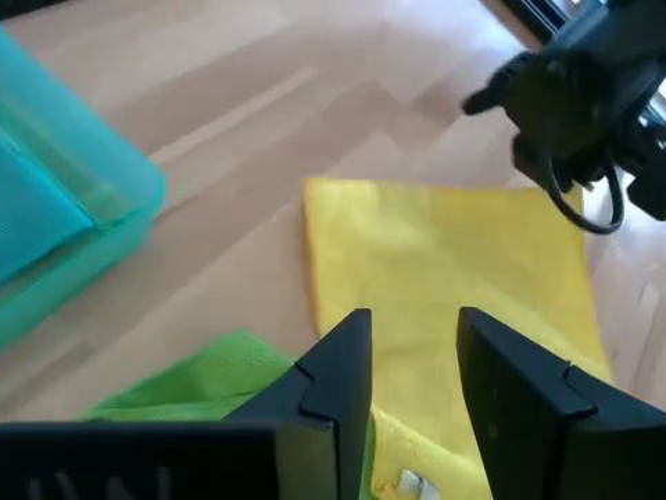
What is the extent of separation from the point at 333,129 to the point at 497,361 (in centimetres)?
38.3

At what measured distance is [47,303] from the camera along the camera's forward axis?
0.282m

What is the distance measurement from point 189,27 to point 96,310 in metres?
0.269

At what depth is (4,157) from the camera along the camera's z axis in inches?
11.42

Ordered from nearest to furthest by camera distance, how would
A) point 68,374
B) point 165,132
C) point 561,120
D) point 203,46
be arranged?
point 561,120 → point 68,374 → point 165,132 → point 203,46

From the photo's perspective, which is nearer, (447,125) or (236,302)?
(236,302)

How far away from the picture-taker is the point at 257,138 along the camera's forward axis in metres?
0.400

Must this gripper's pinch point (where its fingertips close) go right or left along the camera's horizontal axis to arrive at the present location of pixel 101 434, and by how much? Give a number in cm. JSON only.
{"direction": "left", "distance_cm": 3.7}

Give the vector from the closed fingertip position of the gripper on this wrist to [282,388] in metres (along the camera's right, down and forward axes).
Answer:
(-0.027, 0.001, -0.040)

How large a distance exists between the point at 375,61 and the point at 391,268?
24.3cm

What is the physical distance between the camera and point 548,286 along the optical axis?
45.0 cm

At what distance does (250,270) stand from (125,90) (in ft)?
0.579

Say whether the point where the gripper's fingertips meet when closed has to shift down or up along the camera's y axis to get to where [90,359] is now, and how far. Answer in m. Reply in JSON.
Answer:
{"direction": "down", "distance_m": 0.049}

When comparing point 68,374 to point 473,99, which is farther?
point 473,99

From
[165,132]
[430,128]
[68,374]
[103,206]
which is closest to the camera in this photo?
[68,374]

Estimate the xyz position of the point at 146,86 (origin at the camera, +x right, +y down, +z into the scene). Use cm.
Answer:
(-15.2, -13.3, 38.0)

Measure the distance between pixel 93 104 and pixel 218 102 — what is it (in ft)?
0.312

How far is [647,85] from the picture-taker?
0.802 ft

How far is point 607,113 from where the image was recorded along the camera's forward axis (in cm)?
23.5

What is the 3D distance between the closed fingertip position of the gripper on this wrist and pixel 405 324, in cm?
27.5

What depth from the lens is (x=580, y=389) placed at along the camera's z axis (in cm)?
6.3

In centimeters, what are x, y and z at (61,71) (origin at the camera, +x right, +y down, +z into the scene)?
(-20.6, -13.6, 36.0)

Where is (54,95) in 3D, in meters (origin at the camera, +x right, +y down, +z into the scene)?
(-0.179, -0.100, 0.304)

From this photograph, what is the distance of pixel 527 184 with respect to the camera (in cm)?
50.7

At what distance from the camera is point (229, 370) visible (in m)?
0.302

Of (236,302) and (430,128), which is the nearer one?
(236,302)

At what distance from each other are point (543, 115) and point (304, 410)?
258 mm
